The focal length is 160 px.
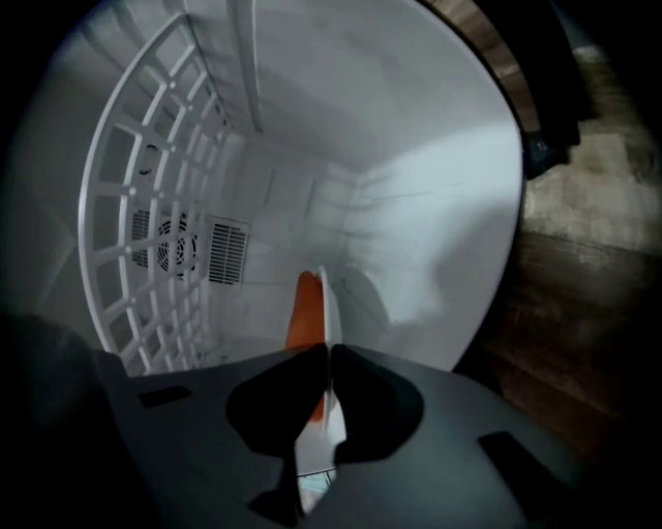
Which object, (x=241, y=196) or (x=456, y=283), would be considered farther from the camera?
(x=241, y=196)

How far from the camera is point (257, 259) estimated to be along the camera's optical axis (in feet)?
0.725

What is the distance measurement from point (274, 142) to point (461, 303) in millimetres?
286

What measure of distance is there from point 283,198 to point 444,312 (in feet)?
0.760

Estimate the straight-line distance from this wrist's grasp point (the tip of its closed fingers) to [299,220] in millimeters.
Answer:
175

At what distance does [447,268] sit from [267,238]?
0.218m

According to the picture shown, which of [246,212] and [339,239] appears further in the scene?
[339,239]

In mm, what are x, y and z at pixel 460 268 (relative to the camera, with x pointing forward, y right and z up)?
(85, 84, -2)

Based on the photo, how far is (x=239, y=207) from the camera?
0.651 feet

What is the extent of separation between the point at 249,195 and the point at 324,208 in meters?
0.112

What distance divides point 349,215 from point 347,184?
0.166 feet

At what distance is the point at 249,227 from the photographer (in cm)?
20.9

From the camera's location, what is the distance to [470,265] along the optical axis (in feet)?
0.261

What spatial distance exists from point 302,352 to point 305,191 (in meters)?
0.214

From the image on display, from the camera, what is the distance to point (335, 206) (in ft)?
0.780

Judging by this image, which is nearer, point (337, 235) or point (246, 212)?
point (246, 212)

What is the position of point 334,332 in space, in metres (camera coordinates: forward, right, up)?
(0.112, 0.003, -0.050)

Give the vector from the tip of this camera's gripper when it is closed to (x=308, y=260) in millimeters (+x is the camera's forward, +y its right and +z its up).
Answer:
(136, -28, 60)

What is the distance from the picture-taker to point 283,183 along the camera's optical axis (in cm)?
21.0

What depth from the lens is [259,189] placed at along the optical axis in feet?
0.661

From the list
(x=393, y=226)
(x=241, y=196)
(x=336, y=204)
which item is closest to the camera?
(x=393, y=226)

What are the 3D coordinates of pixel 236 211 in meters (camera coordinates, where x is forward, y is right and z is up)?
(0.198, -0.136, 0.078)

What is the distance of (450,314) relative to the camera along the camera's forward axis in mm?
86

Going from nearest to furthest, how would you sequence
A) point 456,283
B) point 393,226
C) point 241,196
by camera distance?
point 456,283, point 393,226, point 241,196

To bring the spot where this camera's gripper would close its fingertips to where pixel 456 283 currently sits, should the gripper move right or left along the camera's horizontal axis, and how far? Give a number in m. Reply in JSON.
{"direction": "right", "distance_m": 0.089}

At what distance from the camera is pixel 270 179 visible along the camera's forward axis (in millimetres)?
203
